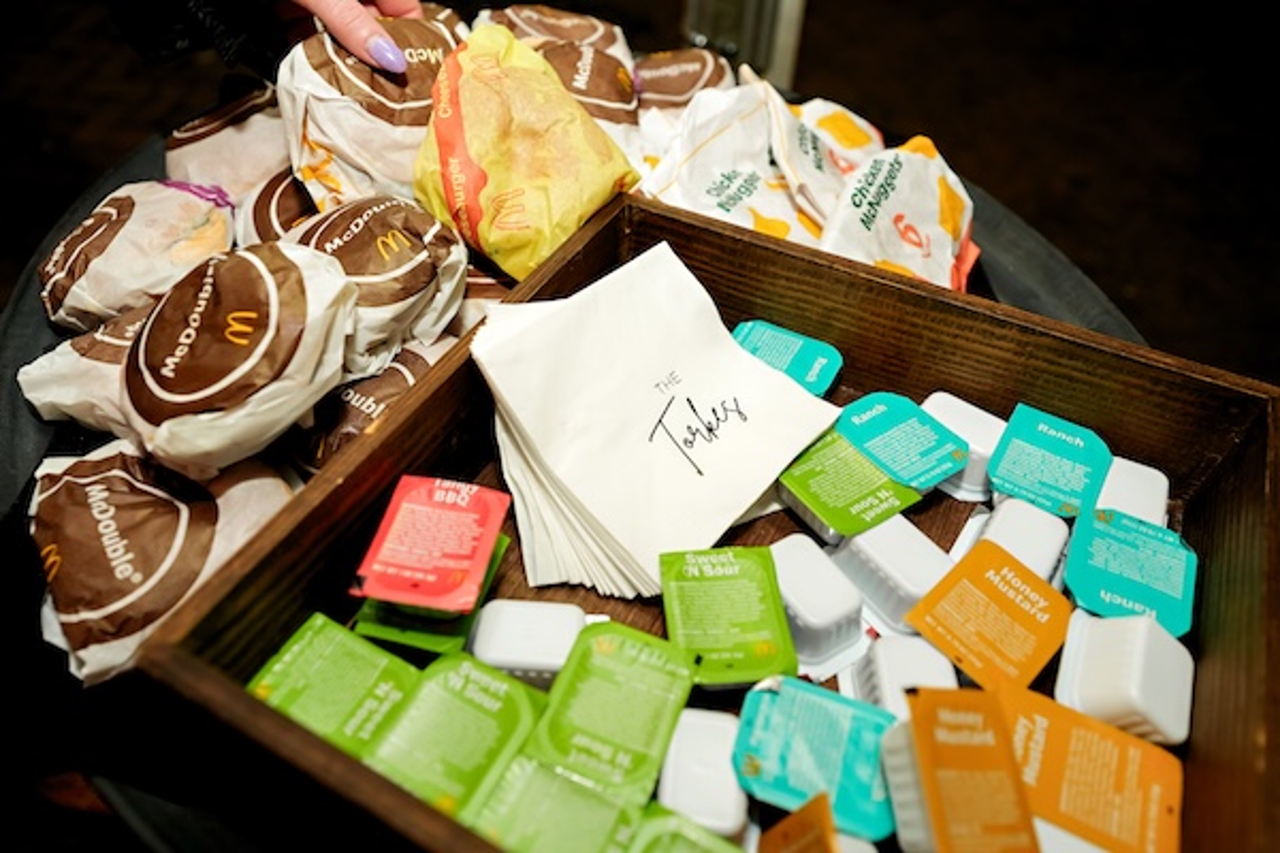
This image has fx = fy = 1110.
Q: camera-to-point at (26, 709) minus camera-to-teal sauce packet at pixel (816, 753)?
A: 12.0 cm.
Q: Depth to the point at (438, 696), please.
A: 41.3 cm.
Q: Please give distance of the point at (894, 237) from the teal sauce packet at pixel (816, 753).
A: 32.0 cm.
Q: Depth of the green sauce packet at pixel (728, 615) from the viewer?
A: 45.6 cm.
